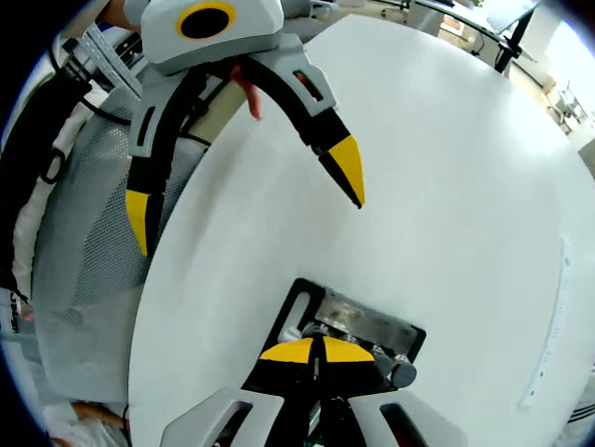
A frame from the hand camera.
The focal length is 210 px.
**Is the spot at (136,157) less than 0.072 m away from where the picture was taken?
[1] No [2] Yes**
[1]

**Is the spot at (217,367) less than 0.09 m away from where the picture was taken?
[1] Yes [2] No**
[2]

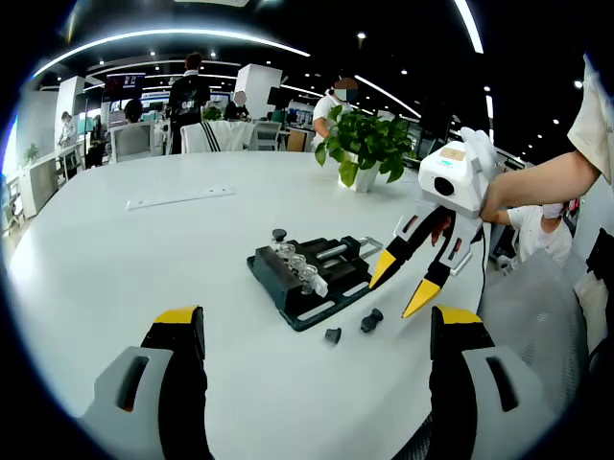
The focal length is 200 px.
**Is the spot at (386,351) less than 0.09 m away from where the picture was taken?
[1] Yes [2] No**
[2]

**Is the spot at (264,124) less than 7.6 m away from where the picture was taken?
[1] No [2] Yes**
[2]

